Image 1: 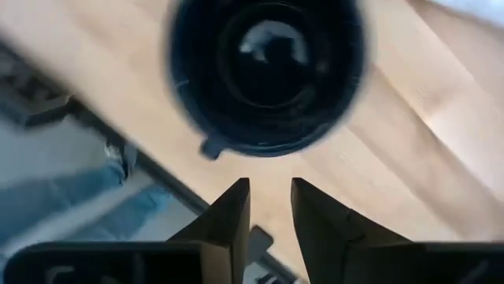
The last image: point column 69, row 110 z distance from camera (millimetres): 239
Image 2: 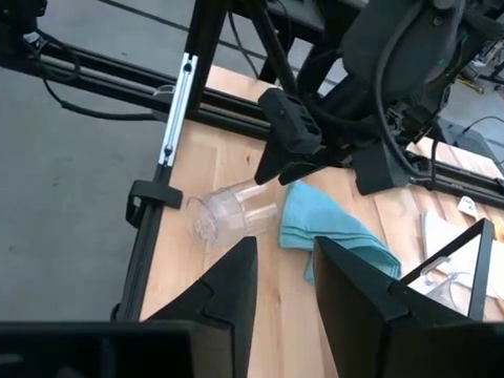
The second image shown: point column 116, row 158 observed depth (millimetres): 1511
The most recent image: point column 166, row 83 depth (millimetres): 558
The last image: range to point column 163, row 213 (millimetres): 419
